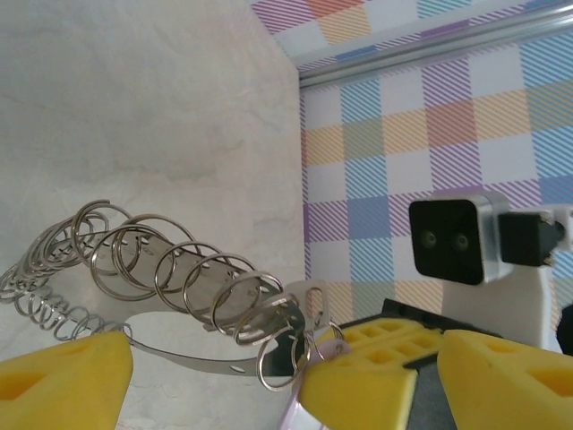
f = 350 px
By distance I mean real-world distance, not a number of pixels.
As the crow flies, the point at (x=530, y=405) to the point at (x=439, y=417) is 7 centimeters.
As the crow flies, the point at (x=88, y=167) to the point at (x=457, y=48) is 72 centimeters.
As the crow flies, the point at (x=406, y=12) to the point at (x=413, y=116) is 19 centimeters.
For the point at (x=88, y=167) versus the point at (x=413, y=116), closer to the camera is the point at (x=88, y=167).
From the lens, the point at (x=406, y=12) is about 64 centimeters away.
